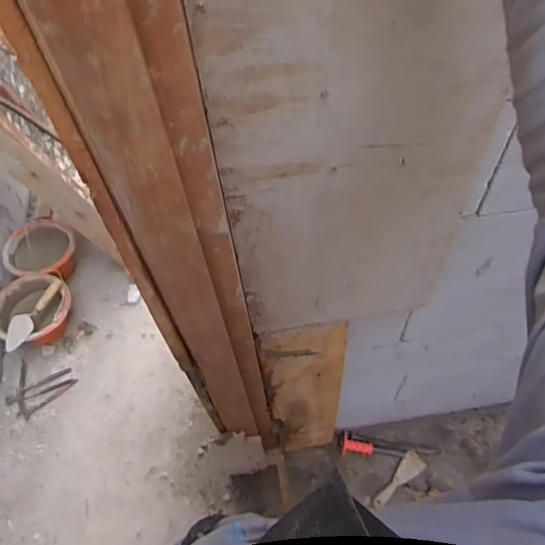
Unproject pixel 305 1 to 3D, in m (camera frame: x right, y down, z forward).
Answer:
(0.026, -0.219, 0.398)

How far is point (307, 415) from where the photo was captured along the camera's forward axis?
1265 millimetres

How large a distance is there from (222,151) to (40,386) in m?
1.490

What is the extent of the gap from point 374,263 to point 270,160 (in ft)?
0.862

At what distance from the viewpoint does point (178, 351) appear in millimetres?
783

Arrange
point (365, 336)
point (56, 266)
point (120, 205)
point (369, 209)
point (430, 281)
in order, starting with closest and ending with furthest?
point (120, 205)
point (369, 209)
point (430, 281)
point (365, 336)
point (56, 266)

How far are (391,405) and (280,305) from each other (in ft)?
2.459

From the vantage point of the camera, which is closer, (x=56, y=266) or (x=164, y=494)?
(x=164, y=494)

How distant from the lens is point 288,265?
70.9 centimetres

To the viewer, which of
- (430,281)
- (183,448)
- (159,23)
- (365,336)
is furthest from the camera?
(183,448)

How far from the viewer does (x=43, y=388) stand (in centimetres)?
169.7

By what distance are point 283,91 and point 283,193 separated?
0.141 meters

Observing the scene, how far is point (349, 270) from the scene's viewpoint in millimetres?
736

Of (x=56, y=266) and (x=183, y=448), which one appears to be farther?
(x=56, y=266)

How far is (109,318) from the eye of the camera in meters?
1.851

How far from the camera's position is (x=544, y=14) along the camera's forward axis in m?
0.240

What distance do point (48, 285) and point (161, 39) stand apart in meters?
1.548

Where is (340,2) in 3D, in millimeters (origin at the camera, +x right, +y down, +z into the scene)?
(56, -222, 405)

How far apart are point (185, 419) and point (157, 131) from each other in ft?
4.485

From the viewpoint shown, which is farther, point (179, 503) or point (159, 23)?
point (179, 503)

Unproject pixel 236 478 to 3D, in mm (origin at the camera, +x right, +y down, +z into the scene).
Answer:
(-109, 625, 1493)

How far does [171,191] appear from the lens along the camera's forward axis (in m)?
0.496

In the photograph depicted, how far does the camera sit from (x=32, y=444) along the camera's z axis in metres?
1.600
